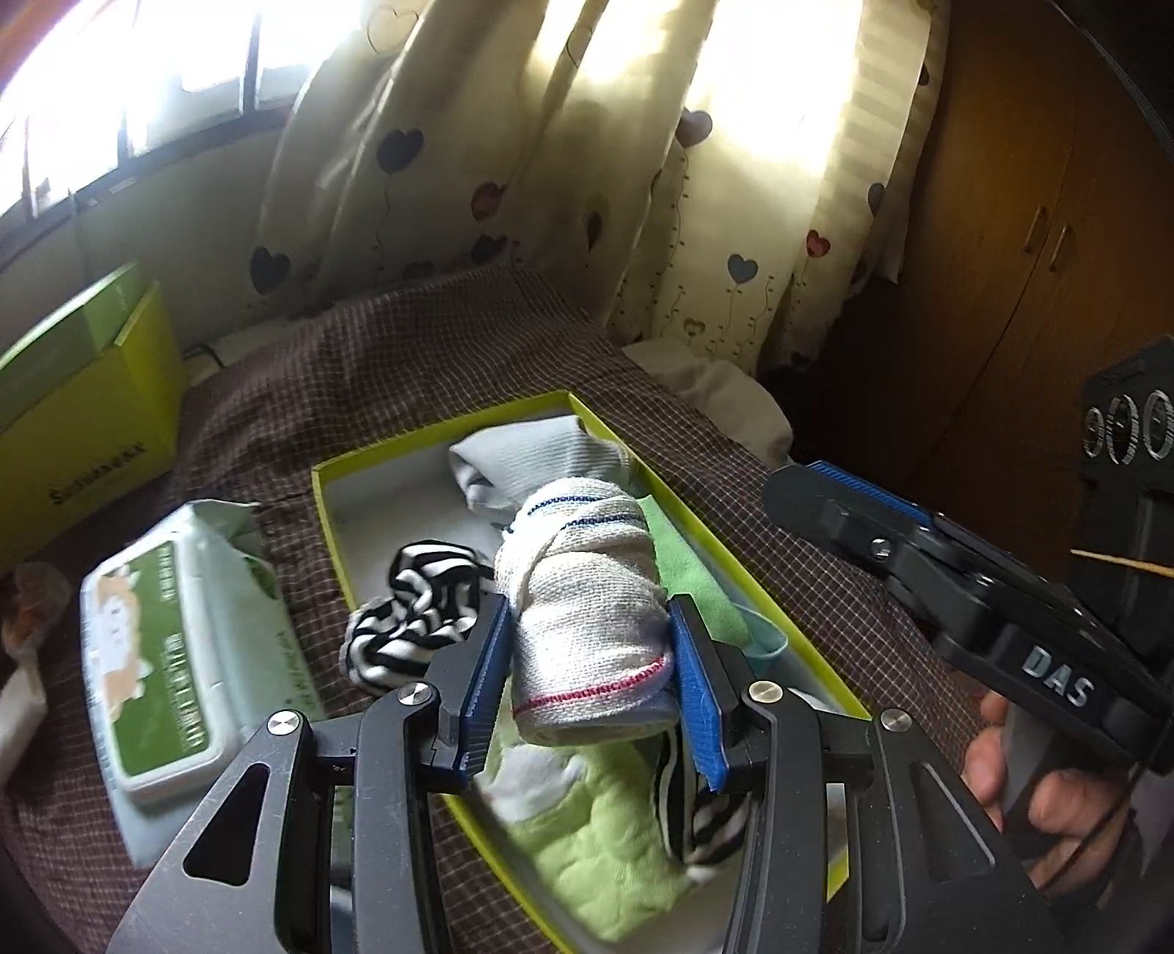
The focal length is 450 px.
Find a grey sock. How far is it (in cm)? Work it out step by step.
Position in the image: (529, 462)
Opposite edges: (459, 486), (618, 444)
Size in the image = √((618 − 459)² + (486 − 444)²) = 164 px
True size ≈ 8.1 cm
Depth = focal length × true size ÷ size in the image = 450 × 8.1 ÷ 164 = 22.2 cm
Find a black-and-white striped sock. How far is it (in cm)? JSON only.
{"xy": [419, 617], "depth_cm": 14.0}
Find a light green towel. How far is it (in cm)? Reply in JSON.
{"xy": [610, 850], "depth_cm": 11.0}
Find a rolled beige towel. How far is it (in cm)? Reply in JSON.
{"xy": [587, 617], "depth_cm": 10.3}
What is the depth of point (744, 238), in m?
0.561
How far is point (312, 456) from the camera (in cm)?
23.0
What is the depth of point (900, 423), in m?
0.725
